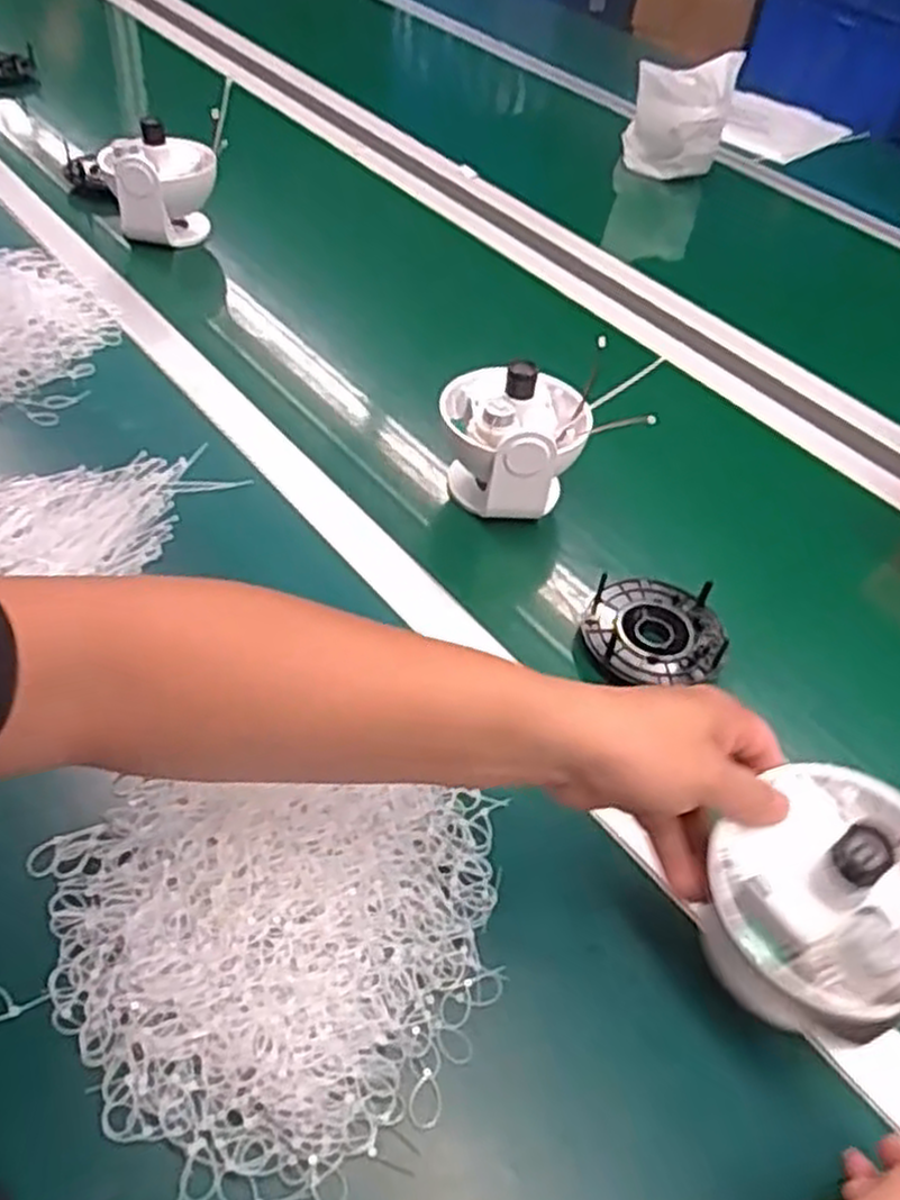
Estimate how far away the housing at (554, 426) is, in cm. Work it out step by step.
Endpoints: (440, 418), (655, 418)
Physical size: about 17.3 cm
Apparent size = 655 - 440 = 215 px
Focal length: about 880 px
Depth = focal length * physical size / apparent size = 880 * 17.3 / 215 = 70.8 cm
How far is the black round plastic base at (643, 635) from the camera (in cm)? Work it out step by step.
Endpoints: (577, 637), (728, 637)
Physical size: about 10.7 cm
Apparent size = 728 - 577 = 151 px
Depth = focal length * physical size / apparent size = 880 * 10.7 / 151 = 62.4 cm
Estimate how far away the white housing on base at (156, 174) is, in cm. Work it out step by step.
Endpoints: (154, 118), (155, 246)
Physical size: about 14.0 cm
Apparent size = sqrt((155 - 154)^2 + (246 - 118)^2) = 128 px
Depth = focal length * physical size / apparent size = 880 * 14.0 / 128 = 96.2 cm
